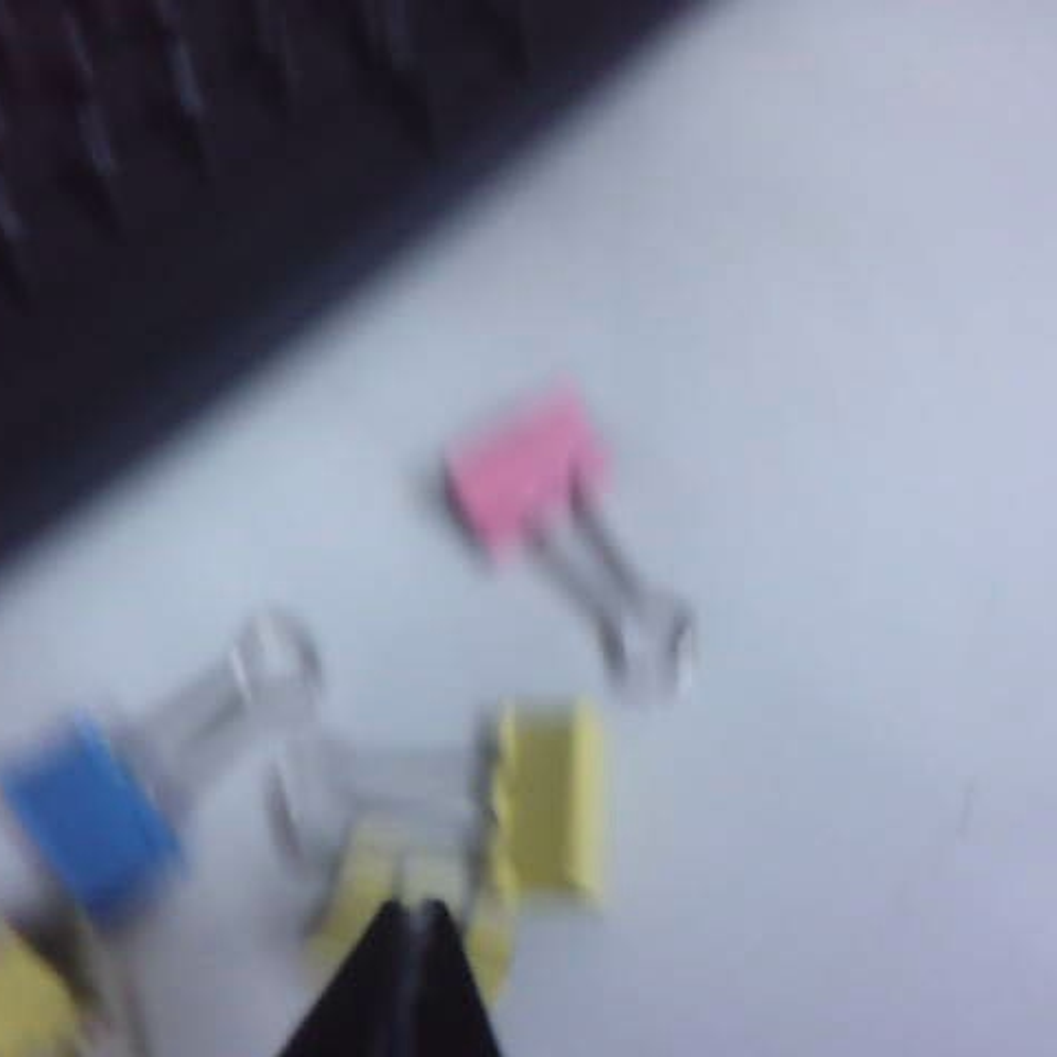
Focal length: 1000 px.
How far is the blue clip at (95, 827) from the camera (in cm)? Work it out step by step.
True size ~ 2.7 cm
Opposite edges: (42, 748), (143, 898)
Apparent size = sqrt((143 - 42)**2 + (898 - 748)**2) = 181 px
Distance from the camera = focal length * true size / apparent size = 1000 * 2.7 / 181 = 14.9 cm
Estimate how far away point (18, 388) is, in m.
0.161
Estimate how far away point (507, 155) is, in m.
0.186
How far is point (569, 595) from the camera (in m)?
0.164
